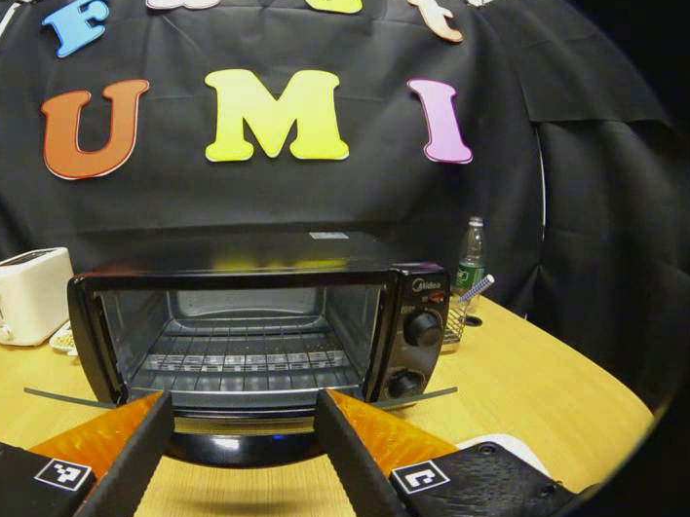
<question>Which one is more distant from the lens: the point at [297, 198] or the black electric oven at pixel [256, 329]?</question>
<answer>the point at [297, 198]</answer>
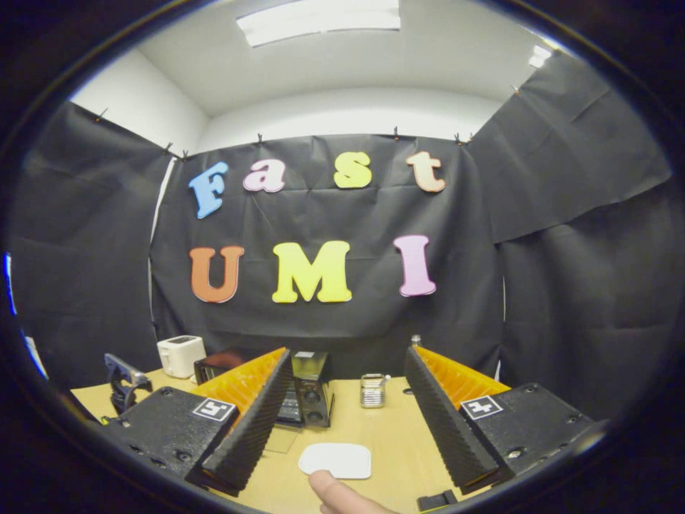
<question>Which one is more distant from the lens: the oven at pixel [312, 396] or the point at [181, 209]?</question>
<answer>the point at [181, 209]</answer>
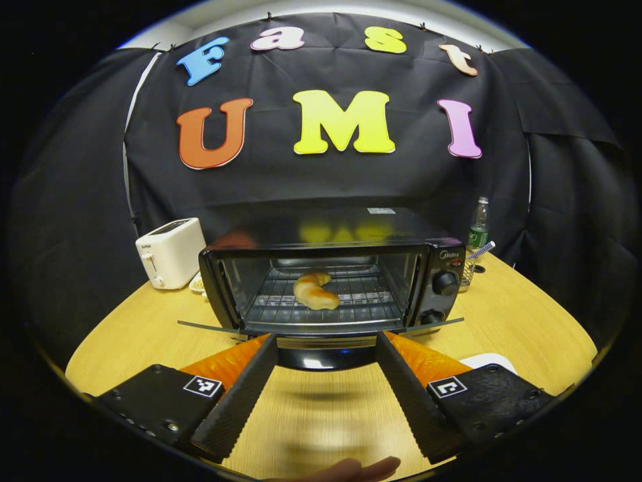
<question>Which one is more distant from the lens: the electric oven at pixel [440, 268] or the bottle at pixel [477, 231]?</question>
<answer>the bottle</answer>
